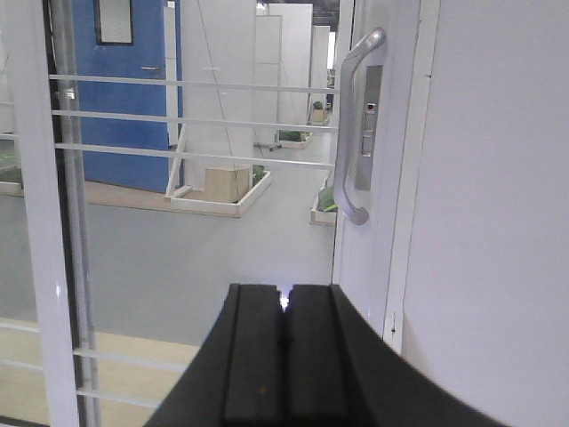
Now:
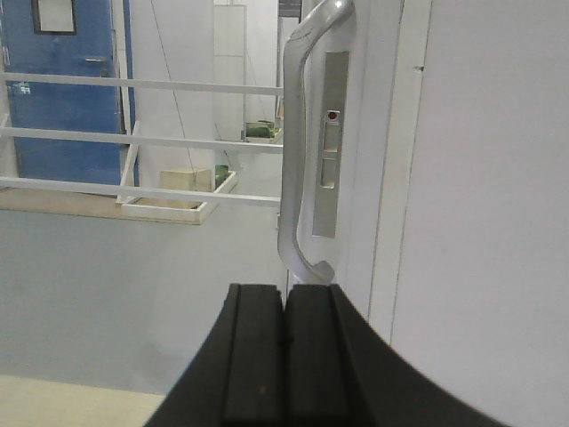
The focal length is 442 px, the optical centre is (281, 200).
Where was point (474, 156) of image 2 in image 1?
[466, 135]
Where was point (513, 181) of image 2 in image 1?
[492, 153]
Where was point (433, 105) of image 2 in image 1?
[438, 101]
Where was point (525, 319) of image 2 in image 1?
[503, 250]
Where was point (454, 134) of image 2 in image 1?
[452, 120]
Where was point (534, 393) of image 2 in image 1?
[511, 305]
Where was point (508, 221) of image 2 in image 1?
[490, 180]
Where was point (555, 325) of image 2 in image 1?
[524, 254]
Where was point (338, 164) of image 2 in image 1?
[373, 140]
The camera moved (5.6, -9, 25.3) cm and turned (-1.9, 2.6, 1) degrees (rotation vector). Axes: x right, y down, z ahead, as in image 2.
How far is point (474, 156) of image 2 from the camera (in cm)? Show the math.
Same point in image 1: (466, 135)
Lens distortion: small
Without the rotation = (466, 135) rotated by (1.9, -2.6, -1) degrees = (443, 118)
Shift in y = 118 - 156 = -38 px
Pixels from centre = 118 - 200 = -82 px
Depth = (focal length * move down - pixels from centre * move ahead) / shift = (442 * (-9) - (-82) * 25.3) / (-38) = (-3978 - (-2074.6)) / (-38) = -1903.4 / (-38) = 50.1 cm
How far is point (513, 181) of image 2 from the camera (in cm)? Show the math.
Same point in image 1: (492, 153)
Lens distortion: small
Without the rotation = (492, 153) rotated by (1.9, -2.6, -1) degrees = (468, 136)
Shift in x = 468 - 513 = -45 px
Pixels from centre = 468 - 281 = 187 px
Depth = (focal length * move right - pixels from centre * move ahead) / shift = (442 * 5.6 - 187 * 25.3) / (-45) = (2475.2 - 4731.1) / (-45) = -2255.9 / (-45) = 50.1 cm
